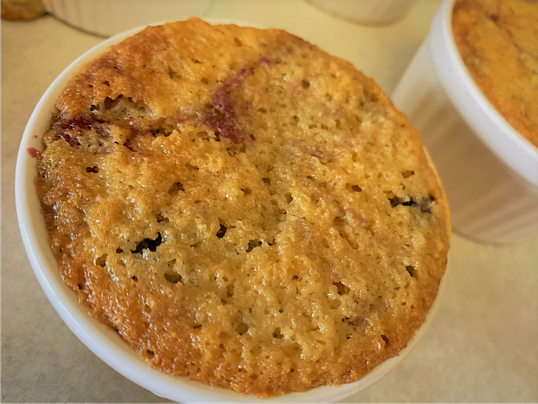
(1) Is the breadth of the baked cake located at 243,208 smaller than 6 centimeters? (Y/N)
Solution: N
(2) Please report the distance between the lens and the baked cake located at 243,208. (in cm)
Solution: Estimated at 12.8 centimeters.
